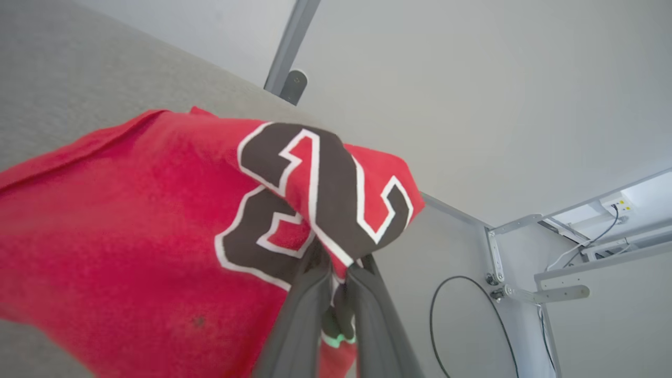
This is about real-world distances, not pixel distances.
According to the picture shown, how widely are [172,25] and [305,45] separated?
22.5cm

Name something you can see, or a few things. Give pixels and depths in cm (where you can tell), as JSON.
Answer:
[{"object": "black number", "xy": [315, 195]}, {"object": "grey post", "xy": [291, 49], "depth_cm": 48.5}]

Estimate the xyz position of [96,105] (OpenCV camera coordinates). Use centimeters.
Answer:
(-20.5, -7.1, 21.5)

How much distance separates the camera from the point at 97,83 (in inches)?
8.87

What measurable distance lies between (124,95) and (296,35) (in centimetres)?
32.5

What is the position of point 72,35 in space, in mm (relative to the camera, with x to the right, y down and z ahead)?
(-255, -148, 236)

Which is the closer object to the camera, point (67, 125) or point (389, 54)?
point (67, 125)

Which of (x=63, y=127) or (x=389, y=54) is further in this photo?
(x=389, y=54)

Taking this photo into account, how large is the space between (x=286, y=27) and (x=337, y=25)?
9.2 cm

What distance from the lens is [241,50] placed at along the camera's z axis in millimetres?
453

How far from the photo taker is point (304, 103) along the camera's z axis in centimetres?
60.1

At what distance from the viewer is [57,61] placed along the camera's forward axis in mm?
215

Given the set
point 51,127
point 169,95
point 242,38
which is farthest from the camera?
point 242,38

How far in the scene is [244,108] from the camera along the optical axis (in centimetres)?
31.0

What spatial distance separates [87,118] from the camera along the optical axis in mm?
206

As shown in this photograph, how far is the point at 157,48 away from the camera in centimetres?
28.7

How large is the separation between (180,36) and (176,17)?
3.2 centimetres

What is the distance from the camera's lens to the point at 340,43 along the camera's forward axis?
19.28 inches
